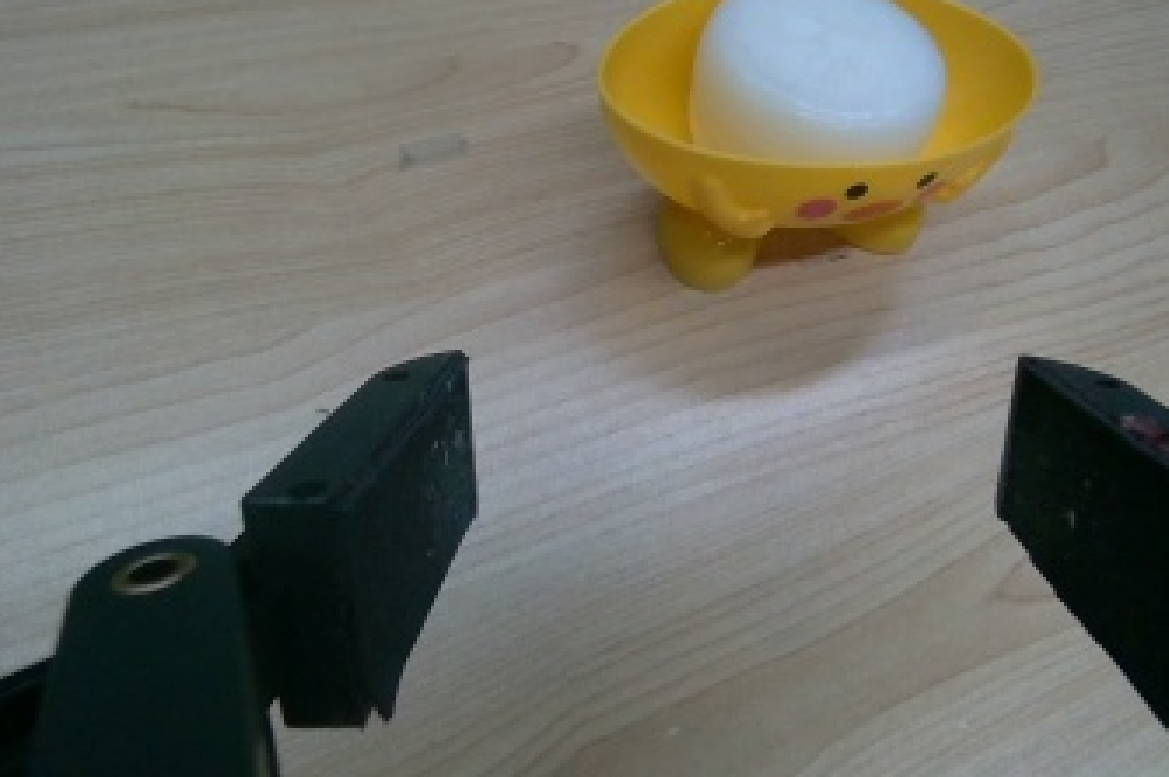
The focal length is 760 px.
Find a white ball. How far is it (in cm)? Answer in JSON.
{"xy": [817, 82], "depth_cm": 18.2}
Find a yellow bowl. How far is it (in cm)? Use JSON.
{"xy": [733, 194], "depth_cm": 18.5}
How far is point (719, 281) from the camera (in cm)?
22.1
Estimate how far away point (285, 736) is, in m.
0.149
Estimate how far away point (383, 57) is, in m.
0.255
